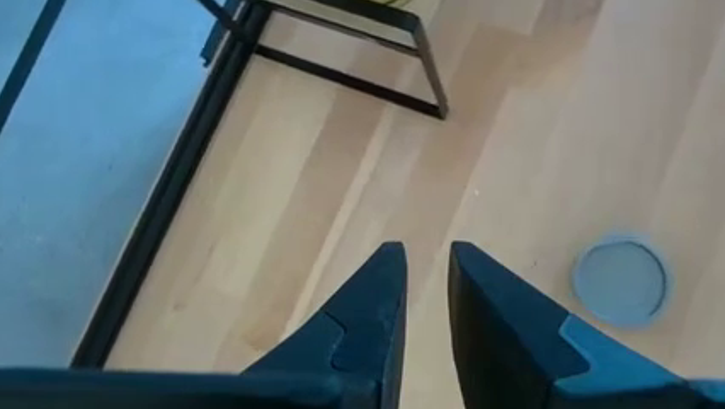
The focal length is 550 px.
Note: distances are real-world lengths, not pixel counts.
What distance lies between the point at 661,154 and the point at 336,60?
0.951 ft

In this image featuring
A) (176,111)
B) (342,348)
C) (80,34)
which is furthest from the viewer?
(80,34)

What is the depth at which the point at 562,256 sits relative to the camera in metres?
0.436

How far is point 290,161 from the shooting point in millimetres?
506

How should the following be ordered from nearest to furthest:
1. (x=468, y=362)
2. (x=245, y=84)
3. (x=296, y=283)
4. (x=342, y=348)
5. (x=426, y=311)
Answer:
(x=342, y=348) < (x=468, y=362) < (x=426, y=311) < (x=296, y=283) < (x=245, y=84)

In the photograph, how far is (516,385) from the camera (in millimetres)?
69

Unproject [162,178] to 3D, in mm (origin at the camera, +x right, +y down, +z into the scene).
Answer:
(-186, -25, 515)

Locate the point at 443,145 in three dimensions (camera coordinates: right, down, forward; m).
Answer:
(0.070, -0.051, 0.473)

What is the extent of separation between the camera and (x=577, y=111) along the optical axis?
0.449 m

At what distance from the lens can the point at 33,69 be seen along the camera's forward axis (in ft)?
5.493

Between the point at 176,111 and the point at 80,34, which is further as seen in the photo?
the point at 80,34

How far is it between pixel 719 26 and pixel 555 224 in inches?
8.27

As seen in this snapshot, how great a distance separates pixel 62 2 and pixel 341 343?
1972 millimetres

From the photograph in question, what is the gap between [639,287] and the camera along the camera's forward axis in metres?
0.397

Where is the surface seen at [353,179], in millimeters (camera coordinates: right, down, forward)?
(-8, -22, 488)

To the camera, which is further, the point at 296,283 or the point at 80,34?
the point at 80,34

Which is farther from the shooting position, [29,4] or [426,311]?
[29,4]

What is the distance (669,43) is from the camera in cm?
43.9

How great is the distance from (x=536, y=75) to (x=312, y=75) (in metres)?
0.203

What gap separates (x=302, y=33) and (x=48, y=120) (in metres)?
1.406

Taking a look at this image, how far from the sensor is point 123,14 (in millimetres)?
1610

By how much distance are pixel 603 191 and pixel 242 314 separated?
12.67 inches

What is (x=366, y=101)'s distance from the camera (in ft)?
1.630
